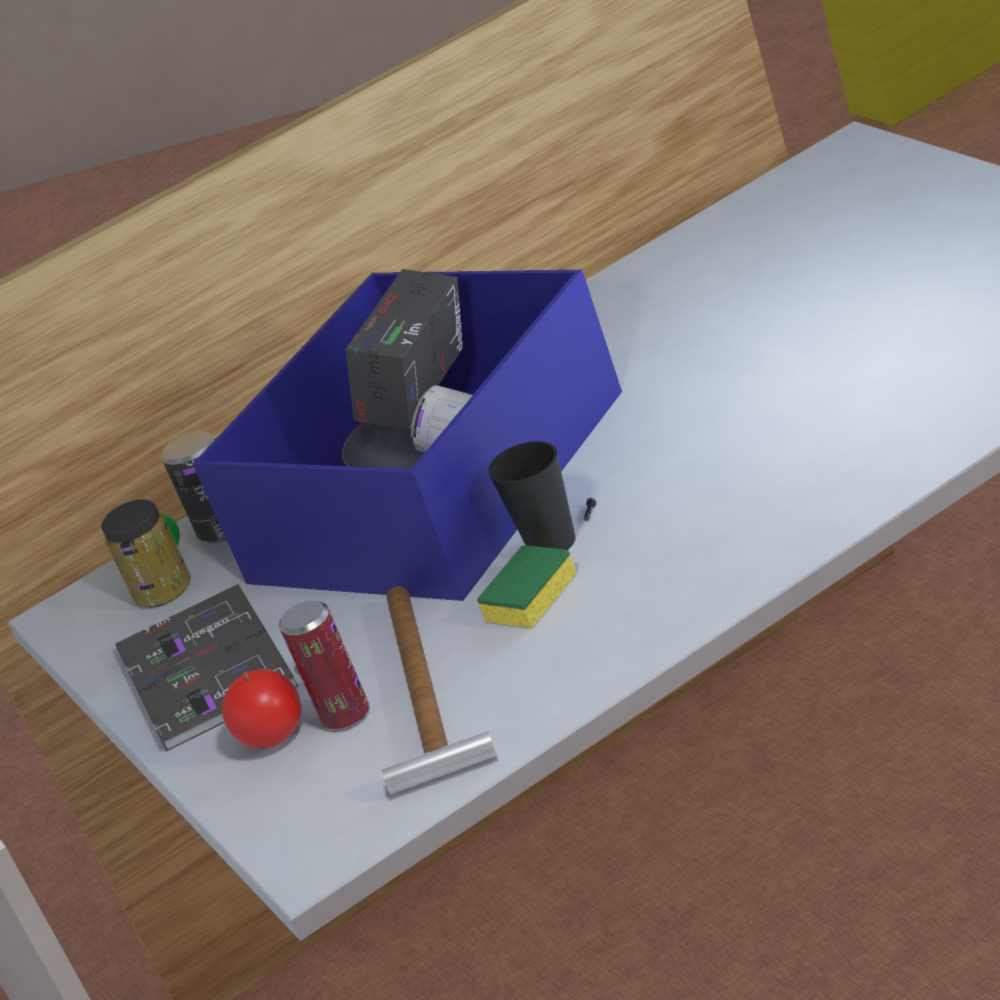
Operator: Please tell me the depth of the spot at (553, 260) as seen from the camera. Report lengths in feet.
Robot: 10.8
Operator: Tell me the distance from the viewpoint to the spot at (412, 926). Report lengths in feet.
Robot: 11.2
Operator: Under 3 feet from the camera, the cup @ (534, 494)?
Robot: no
